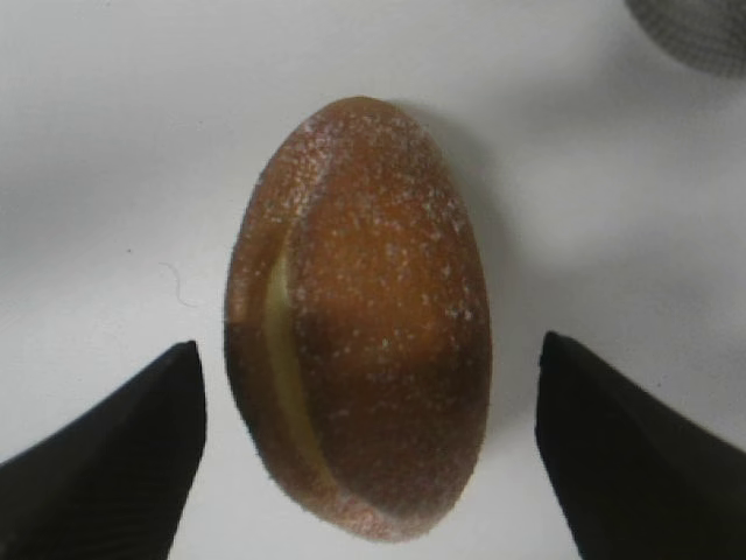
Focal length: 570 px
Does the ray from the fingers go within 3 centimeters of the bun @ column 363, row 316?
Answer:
Yes
